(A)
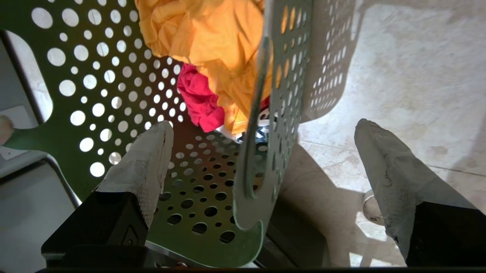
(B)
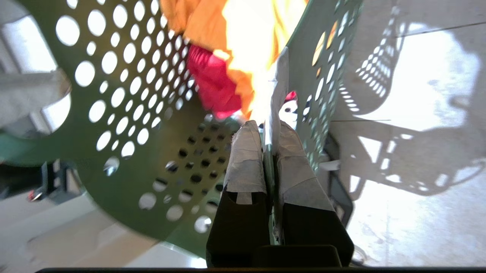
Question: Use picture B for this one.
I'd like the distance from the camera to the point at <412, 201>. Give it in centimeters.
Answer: 68.1 cm

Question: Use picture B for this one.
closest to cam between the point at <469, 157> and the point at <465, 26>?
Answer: the point at <465, 26>

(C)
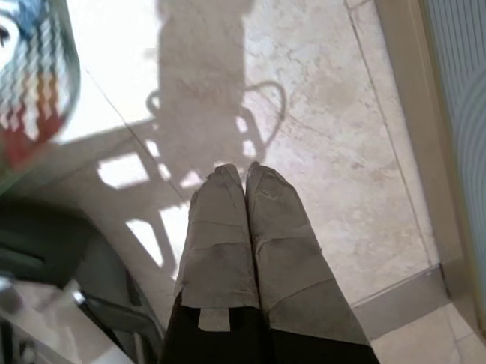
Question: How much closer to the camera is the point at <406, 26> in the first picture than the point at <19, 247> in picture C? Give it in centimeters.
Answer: 15.8 cm

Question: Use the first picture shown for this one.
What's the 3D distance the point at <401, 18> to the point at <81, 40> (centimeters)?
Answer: 43.8 cm

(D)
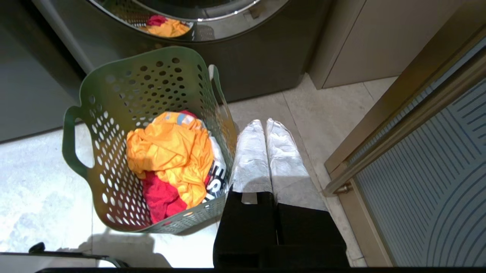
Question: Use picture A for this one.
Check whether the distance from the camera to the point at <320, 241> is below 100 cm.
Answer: yes

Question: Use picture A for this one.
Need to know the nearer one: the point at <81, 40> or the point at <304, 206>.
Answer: the point at <81, 40>

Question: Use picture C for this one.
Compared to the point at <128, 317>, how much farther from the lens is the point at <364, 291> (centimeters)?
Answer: 39.6 cm

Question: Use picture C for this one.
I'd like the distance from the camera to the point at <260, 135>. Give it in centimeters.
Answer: 73.5 cm

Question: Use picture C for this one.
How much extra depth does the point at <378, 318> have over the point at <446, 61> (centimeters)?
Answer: 45.6 cm

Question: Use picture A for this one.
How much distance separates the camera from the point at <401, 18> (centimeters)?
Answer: 36.0 cm

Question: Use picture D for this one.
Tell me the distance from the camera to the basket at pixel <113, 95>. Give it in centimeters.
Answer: 61.0 cm

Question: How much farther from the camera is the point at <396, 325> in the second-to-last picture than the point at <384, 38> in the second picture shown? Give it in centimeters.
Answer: 48.5 cm

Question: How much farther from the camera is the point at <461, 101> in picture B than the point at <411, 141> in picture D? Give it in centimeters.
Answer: 9.5 cm

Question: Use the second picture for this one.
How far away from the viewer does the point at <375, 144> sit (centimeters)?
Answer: 67.5 cm

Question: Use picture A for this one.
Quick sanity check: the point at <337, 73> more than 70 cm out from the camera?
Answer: no

